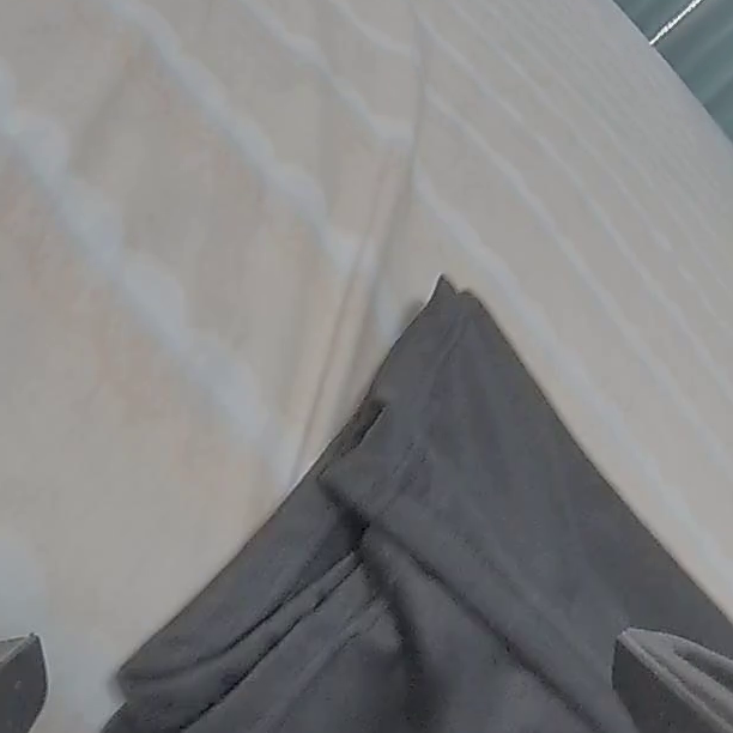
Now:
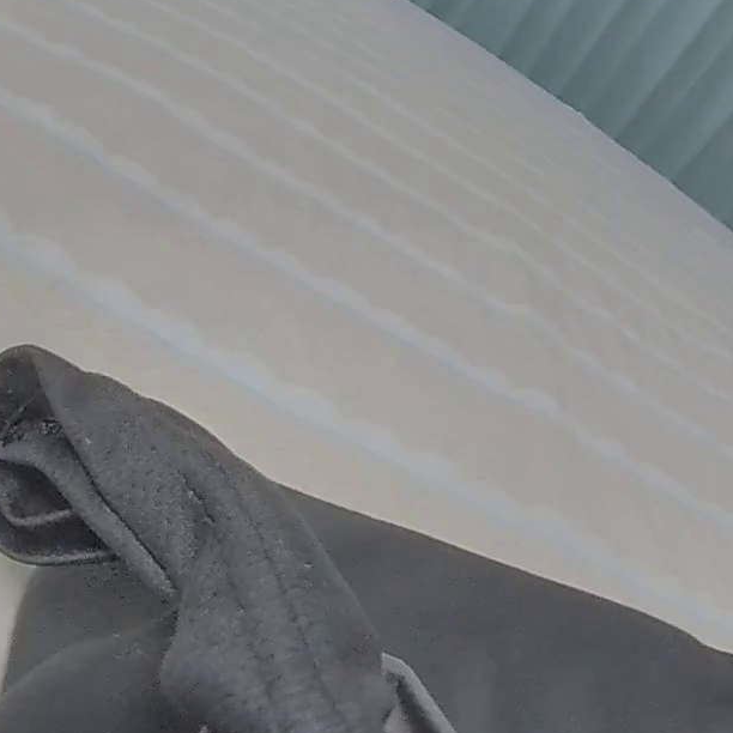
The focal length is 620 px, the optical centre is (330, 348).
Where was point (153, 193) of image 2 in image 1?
[589, 283]
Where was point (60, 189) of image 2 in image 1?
[539, 261]
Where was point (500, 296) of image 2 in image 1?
out of view
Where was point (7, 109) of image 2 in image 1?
[491, 164]
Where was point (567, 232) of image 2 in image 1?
out of view
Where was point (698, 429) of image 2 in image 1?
out of view
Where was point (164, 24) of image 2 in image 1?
[562, 100]
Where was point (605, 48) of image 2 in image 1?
out of view
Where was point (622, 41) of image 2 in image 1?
out of view
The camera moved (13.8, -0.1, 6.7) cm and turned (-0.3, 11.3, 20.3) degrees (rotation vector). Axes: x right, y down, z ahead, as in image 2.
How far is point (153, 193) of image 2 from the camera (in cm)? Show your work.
Match in image 1: (589, 283)
Lens distortion: too large to triangulate
Estimated depth: about 27.6 cm
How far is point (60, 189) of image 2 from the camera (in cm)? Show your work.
Match in image 1: (539, 261)
Lens distortion: too large to triangulate
Estimated depth: about 24.6 cm
